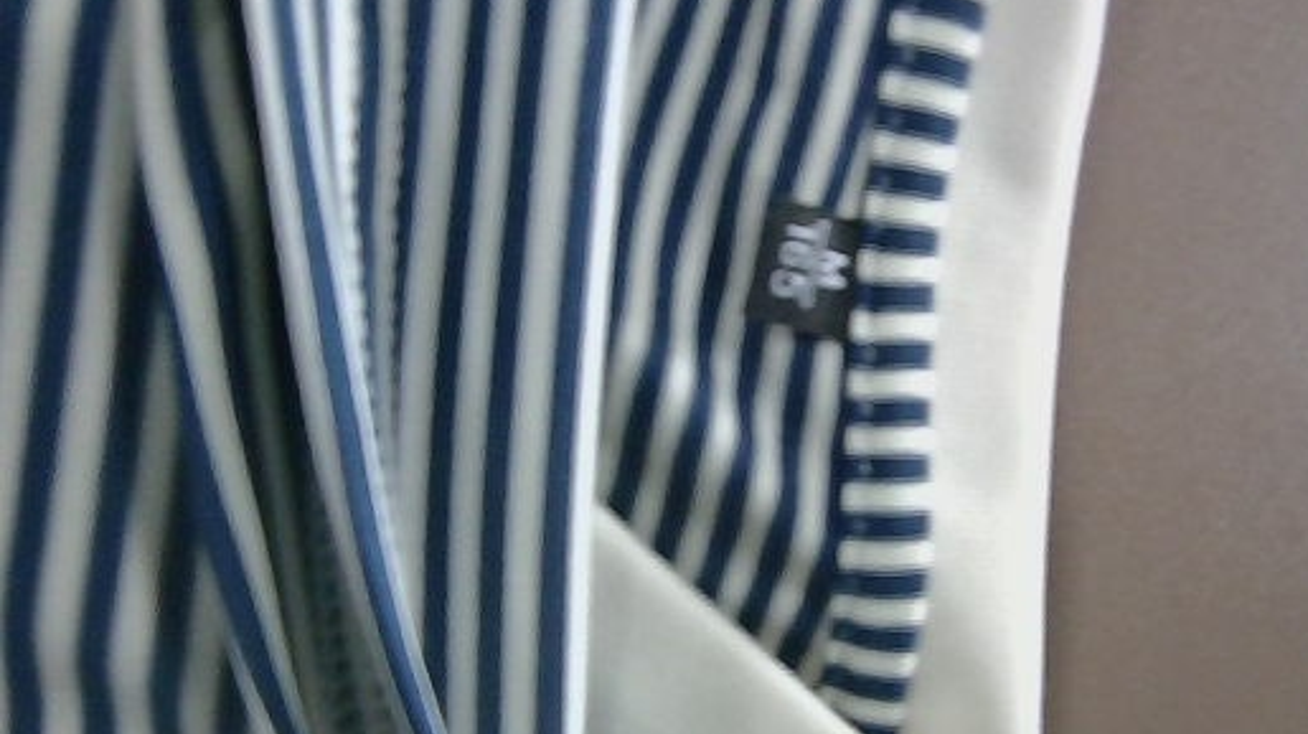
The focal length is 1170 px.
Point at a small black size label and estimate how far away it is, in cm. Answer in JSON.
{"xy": [803, 288], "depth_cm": 13.3}
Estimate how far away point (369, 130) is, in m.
0.116
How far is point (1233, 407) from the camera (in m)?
0.169
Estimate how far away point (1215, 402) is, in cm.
16.8
